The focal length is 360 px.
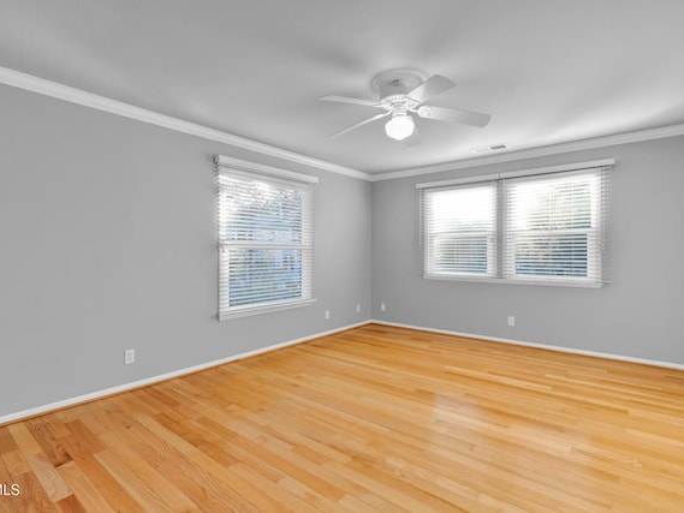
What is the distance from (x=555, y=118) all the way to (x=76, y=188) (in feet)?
14.1

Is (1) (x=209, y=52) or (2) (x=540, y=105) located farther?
(2) (x=540, y=105)

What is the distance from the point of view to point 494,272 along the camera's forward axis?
486 centimetres

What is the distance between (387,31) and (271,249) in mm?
2936

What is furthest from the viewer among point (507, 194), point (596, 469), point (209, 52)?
point (507, 194)

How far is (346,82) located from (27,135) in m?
2.40

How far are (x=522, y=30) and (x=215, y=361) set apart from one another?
3.91 m

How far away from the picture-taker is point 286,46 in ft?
7.48

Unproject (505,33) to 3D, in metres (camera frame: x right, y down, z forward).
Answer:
(0.96, -1.31, 2.09)

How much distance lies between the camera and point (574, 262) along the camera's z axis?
13.9 ft

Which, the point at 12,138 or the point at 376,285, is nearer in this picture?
the point at 12,138

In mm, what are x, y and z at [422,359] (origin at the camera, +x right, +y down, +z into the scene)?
(924, 1180, 4093)

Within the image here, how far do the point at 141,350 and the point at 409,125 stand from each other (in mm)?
3043

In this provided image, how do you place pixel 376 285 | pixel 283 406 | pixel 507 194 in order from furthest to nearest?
pixel 376 285, pixel 507 194, pixel 283 406

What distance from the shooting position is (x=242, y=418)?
2.68m

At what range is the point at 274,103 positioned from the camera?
3.18 m

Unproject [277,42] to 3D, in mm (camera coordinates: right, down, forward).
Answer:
(-396, -1317, 2239)

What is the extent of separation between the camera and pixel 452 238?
526 cm

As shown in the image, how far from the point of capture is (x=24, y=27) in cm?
214

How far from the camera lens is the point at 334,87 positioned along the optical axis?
9.19 ft

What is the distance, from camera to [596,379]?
3.41m

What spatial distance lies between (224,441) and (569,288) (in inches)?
160
